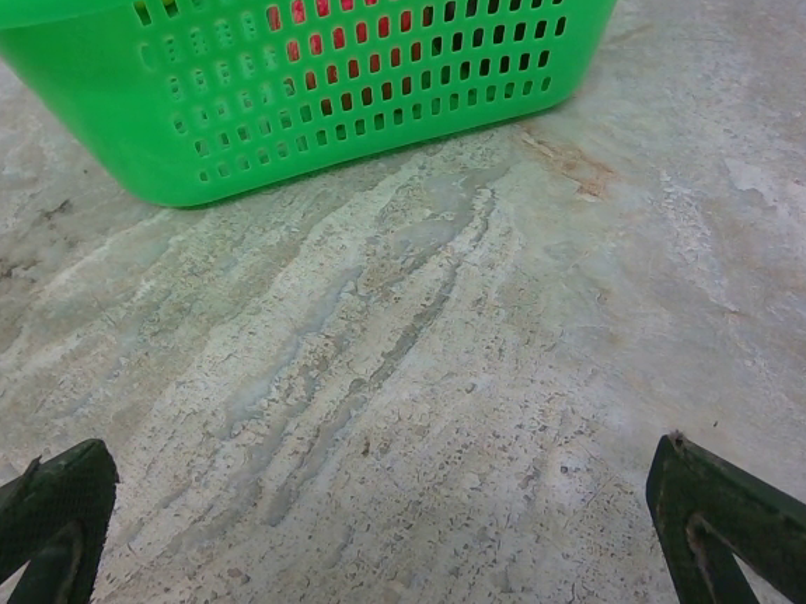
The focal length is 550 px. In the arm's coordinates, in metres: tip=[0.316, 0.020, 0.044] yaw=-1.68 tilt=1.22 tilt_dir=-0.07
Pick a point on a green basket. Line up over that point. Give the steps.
Green basket: at (222, 63)
Where the gripper would land: (399, 540)
Gap right in the image ≈ -0.043 m
Gap up in the image ≈ 0.112 m
Image right, in the arm's axes = (cos(yaw), sin(yaw)) = (cos(-1.68), sin(-1.68)) = (-0.109, -0.994)
Image up, in the arm's axes = (-sin(yaw), cos(yaw)) = (0.994, -0.109)
Move = gap right × image right + gap up × image up = -0.043 × (-0.109, -0.994) + 0.112 × (0.994, -0.109) = (0.116, 0.031) m
Goal = tip + move = (0.316, 0.020) + (0.116, 0.031) = (0.432, 0.051) m
Distance to move = √(0.116² + 0.031²) = 0.120 m
Lined up already (within 0.02 m)? 0.120 ≥ 0.02, so no
